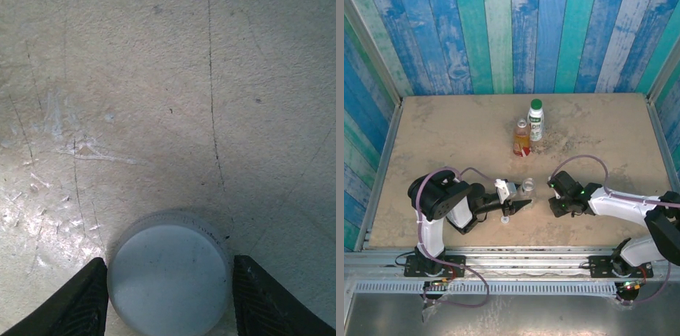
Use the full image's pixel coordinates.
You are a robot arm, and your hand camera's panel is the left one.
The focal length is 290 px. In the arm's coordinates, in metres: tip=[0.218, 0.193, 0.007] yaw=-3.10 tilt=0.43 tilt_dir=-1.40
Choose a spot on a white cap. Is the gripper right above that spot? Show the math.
White cap: pixel (168, 285)
Spot straight below the gripper: (171, 271)
Offset right in the image ~ 0.000 m
Offset up in the image ~ -0.001 m
Image right, in the arm's axes = (cos(yaw), sin(yaw)) = (cos(-3.10), sin(-3.10)) = (-0.999, -0.042)
Image up, in the arm's axes = (-sin(yaw), cos(yaw)) = (0.042, -0.999)
Move = offset right * image right + offset up * image up = 0.000 * (-0.999, -0.042) + (-0.001) * (0.042, -0.999) = (0.000, 0.001) m
Goal = tip + move = (0.218, 0.193) + (0.000, 0.001) = (0.218, 0.194) m
Distance to move = sqrt(0.000**2 + 0.001**2) = 0.001 m
Lined up (within 0.02 m)? 0.001 < 0.02, so yes
